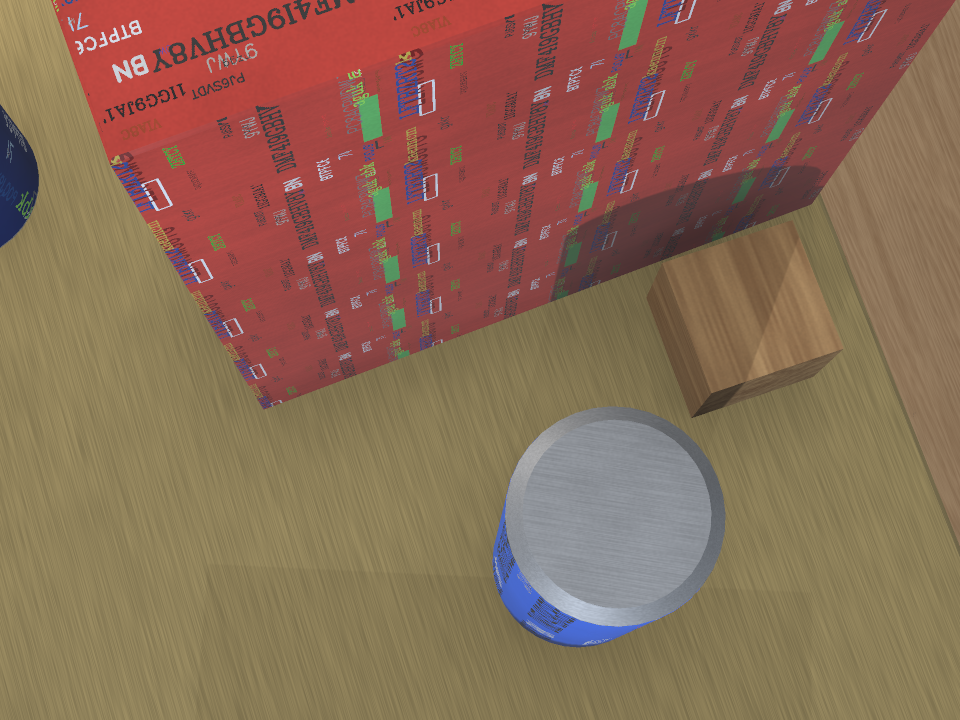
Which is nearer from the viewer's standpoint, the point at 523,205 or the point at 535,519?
the point at 535,519

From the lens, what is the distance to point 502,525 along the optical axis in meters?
0.409

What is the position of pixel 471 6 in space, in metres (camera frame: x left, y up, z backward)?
(0.002, 0.064, -0.297)

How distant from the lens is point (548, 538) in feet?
1.266

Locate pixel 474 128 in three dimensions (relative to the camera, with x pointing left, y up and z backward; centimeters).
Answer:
(0.1, 4.9, -34.6)

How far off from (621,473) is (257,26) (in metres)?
0.148

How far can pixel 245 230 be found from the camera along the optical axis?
352mm

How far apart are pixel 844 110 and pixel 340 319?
150 millimetres

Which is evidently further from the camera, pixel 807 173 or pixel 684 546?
pixel 807 173

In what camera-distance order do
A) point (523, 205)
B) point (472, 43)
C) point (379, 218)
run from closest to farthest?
point (472, 43) < point (379, 218) < point (523, 205)

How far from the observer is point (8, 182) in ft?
1.663

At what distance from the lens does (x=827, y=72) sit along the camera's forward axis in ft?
1.329

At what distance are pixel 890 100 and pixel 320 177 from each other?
1.192 meters

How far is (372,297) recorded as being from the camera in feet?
1.460

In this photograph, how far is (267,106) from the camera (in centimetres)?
29.3

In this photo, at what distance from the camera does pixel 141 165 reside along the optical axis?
29.7 cm

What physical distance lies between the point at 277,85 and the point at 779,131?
189 millimetres
